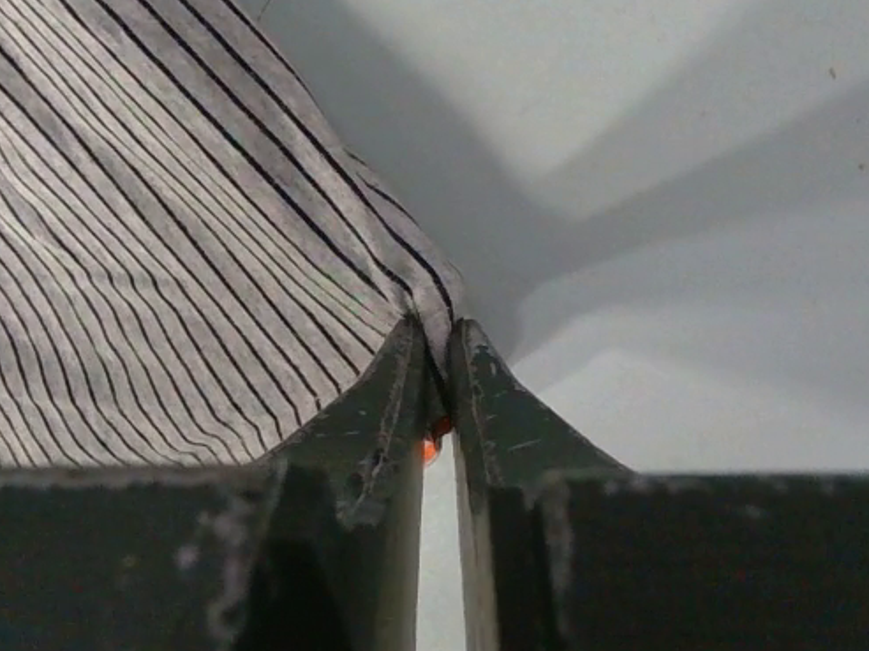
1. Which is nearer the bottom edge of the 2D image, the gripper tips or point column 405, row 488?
Point column 405, row 488.
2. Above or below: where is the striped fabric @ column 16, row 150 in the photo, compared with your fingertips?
Above.
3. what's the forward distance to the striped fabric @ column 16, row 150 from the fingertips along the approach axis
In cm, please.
5.0 cm.
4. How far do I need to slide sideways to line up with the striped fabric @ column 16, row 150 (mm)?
101 mm to the left.
